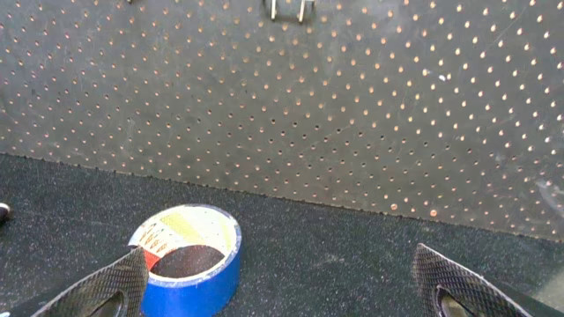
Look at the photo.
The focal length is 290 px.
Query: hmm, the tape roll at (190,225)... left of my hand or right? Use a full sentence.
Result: With the gripper as reference, the tape roll at (190,225) sits to the left.
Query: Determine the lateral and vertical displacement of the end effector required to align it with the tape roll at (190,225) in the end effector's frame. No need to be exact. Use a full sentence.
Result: The sideways and vertical offset from the gripper's axis to the tape roll at (190,225) is 9 cm to the left and 11 cm down.
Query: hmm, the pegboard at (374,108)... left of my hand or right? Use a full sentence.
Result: With the gripper as reference, the pegboard at (374,108) sits to the right.
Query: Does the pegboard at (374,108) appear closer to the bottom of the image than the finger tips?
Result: No.
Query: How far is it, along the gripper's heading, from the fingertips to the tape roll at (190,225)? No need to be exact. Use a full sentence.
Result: The approach-axis offset between the TCP and the tape roll at (190,225) is 14 cm.
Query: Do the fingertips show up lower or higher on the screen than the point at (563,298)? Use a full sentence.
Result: The fingertips are higher in the shot.
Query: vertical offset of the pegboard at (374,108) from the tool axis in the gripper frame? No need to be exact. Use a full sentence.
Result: For the arm to point straight at the pegboard at (374,108), its up/down shift in the gripper's frame is 3 cm down.
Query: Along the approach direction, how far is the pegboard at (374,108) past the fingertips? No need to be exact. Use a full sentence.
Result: The forward distance from the fingertips along the gripper's pointing direction to the pegboard at (374,108) is 24 cm.
